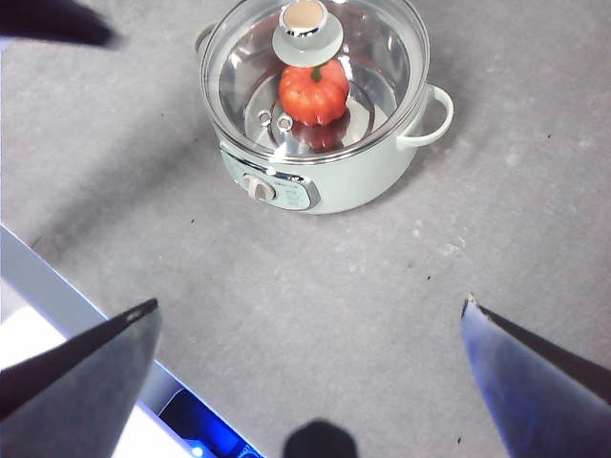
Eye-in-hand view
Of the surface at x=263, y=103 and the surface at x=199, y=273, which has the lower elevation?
surface at x=199, y=273
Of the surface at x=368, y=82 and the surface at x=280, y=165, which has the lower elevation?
surface at x=368, y=82
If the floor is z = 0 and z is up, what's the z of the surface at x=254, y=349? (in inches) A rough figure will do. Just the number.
0
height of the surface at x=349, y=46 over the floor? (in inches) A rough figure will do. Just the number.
3
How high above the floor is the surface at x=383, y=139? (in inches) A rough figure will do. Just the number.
5
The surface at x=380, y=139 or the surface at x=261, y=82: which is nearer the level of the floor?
surface at x=261, y=82
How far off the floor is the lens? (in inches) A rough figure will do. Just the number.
19
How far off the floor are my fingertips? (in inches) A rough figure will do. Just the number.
14
